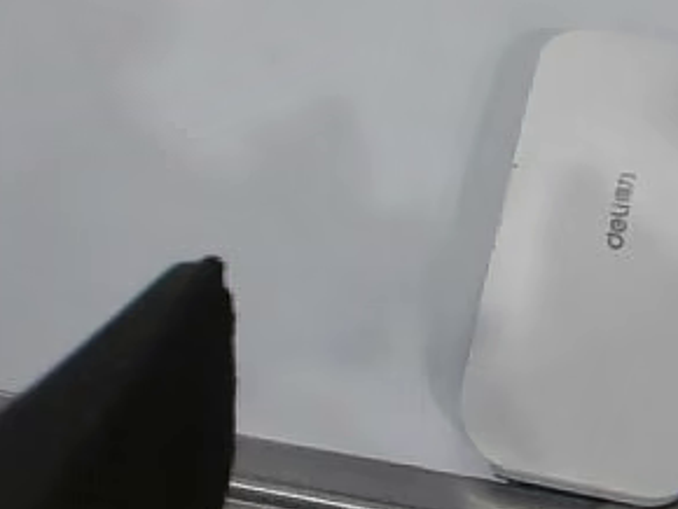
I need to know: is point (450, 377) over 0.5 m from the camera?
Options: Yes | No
No
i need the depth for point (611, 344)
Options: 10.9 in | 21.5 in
10.9 in
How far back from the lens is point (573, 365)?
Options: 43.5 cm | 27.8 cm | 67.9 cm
27.8 cm
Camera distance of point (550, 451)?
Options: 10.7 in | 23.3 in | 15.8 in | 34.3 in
10.7 in
